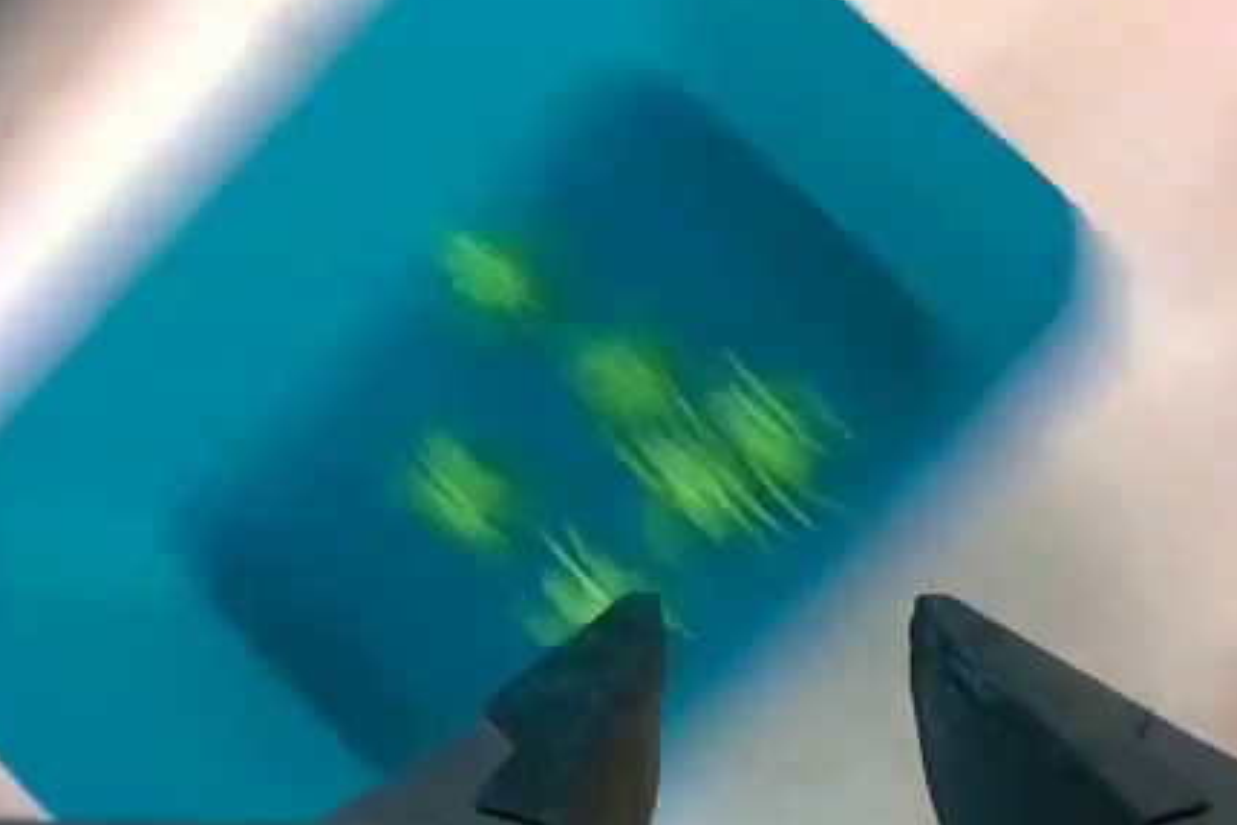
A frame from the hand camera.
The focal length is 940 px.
Operator: What's the minimum gripper opening that fits around the green spider at pixel (x=465, y=500) (cm)? No need to be exact. Reply in plain English.
Robot: I'd put it at 2 cm.
Operator: What is the longest dimension of the green spider at pixel (x=465, y=500) (cm)? No need to be exact. Reply in plain English.
Robot: 3 cm or so.
Operator: What depth does the camera see the green spider at pixel (x=465, y=500) at (cm)? No need to be exact. Reply in plain English.
Robot: Looks like 22 cm.
